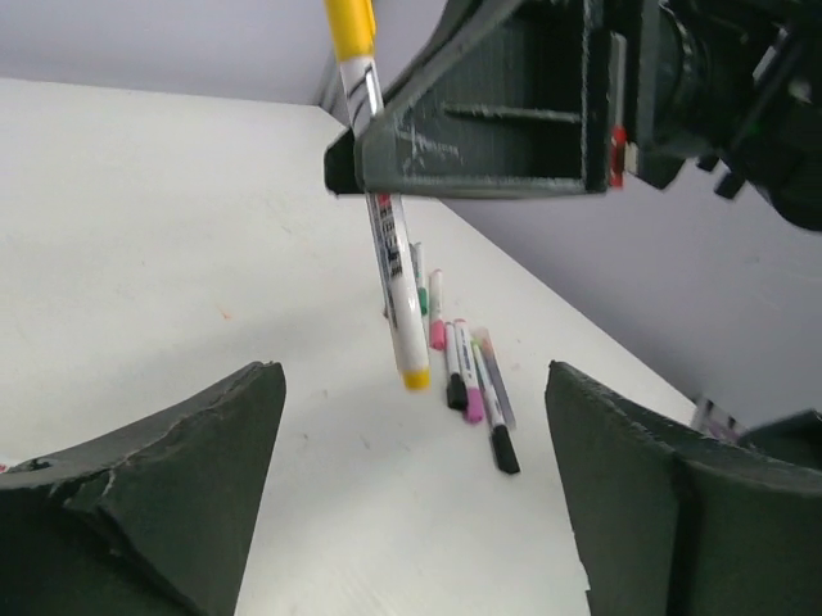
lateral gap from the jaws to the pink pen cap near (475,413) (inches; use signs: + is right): 1.9
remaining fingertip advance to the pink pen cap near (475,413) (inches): 4.4
